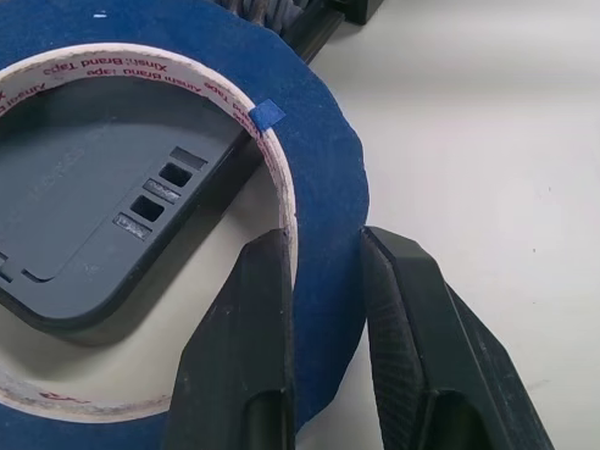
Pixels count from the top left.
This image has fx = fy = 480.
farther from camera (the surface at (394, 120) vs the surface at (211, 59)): The surface at (394, 120).
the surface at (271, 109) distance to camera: 0.11 m.
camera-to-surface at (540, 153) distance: 0.13 m.
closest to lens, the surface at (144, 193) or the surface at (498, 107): The surface at (144, 193).
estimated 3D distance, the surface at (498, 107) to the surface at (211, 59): 0.08 m.
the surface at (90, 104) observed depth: 0.12 m.
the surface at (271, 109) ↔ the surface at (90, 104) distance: 0.05 m.
